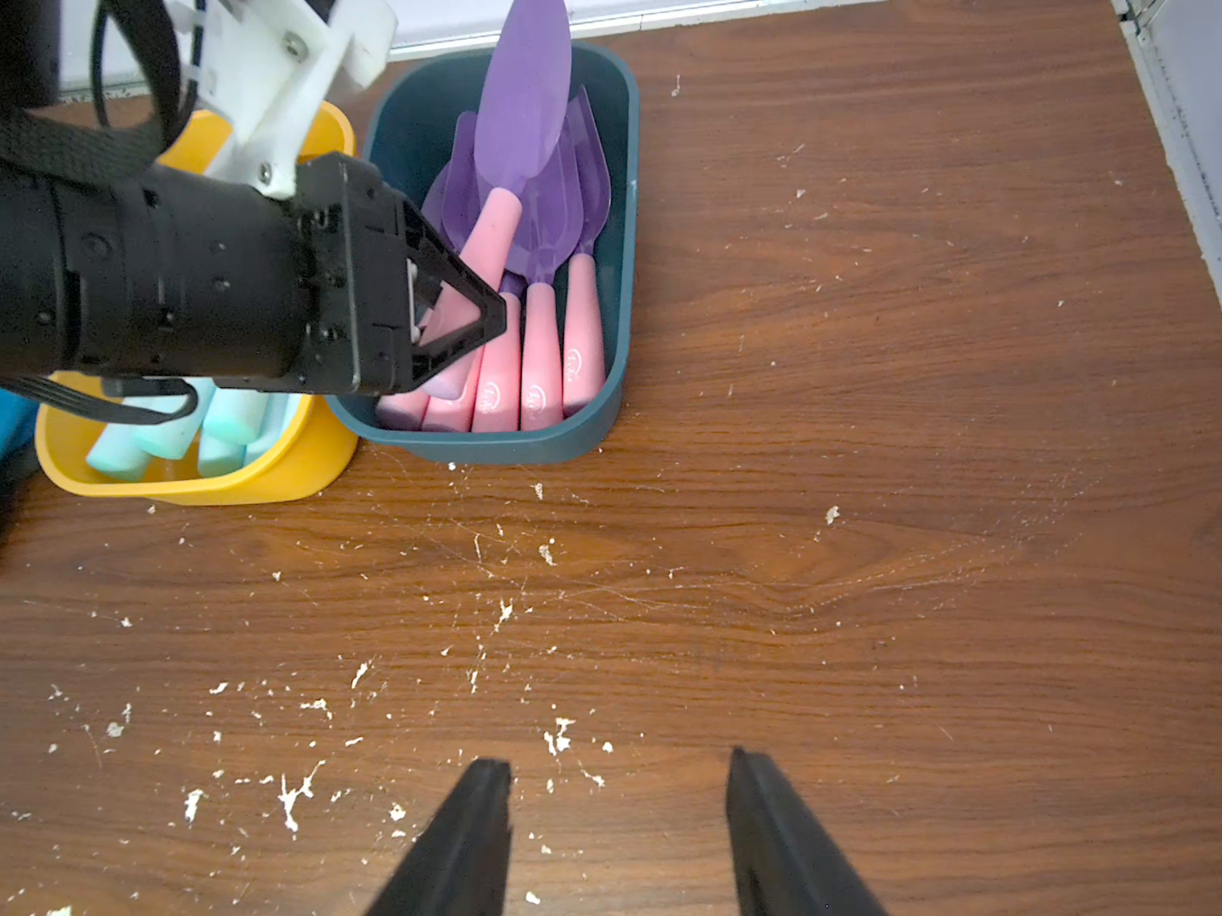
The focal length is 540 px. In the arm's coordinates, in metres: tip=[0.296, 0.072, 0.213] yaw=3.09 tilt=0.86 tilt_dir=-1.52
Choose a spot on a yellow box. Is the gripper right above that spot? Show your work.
Yellow box: pixel (206, 486)
Spot straight below the gripper: (648, 747)
Offset right in the image ~ -0.217 m
Offset up in the image ~ 0.110 m
Image right, in the arm's axes = (cos(yaw), sin(yaw)) = (cos(3.09), sin(3.09)) = (-0.999, 0.052)
Image up, in the arm's axes = (-sin(yaw), cos(yaw)) = (-0.052, -0.999)
Move = offset right * image right + offset up * image up = -0.217 * (-0.999, 0.052) + 0.110 * (-0.052, -0.999) = (0.211, -0.121) m
Goal = tip + move = (0.296, 0.072) + (0.211, -0.121) = (0.507, -0.049) m
Length of the move = sqrt(0.211**2 + (-0.121)**2) = 0.243 m
Lined up (within 0.02 m)? 0.243 >= 0.02, so no
